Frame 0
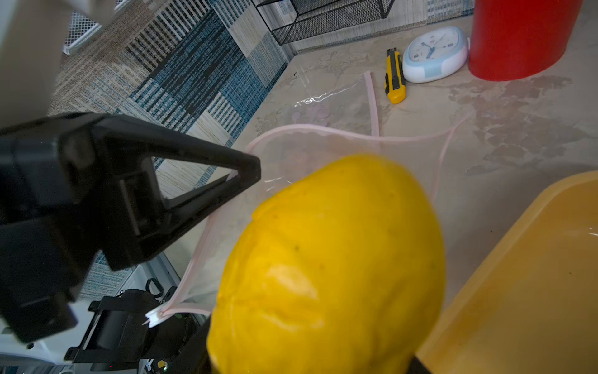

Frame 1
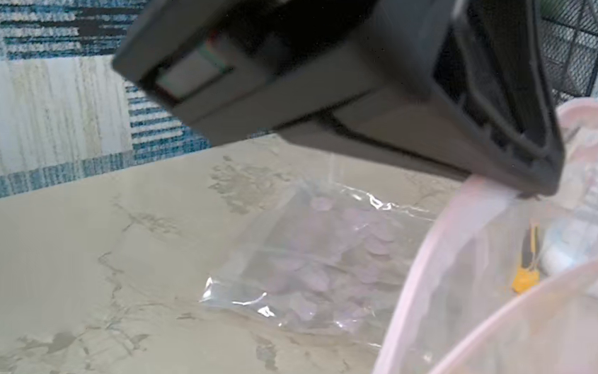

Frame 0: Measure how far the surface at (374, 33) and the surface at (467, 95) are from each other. 34.4cm
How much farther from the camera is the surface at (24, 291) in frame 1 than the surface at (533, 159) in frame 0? 16.2cm
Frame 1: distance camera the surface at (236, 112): 10.6cm
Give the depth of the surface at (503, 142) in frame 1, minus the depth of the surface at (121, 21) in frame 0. -34.9cm
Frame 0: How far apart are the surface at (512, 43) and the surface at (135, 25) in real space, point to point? 70.3cm
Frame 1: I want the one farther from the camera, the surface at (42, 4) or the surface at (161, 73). The surface at (42, 4)
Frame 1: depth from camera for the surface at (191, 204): 55.0cm
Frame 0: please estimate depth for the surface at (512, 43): 28.1cm
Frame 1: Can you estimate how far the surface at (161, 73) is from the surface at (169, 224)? 41.4cm
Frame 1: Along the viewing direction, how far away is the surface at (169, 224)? 51.0cm
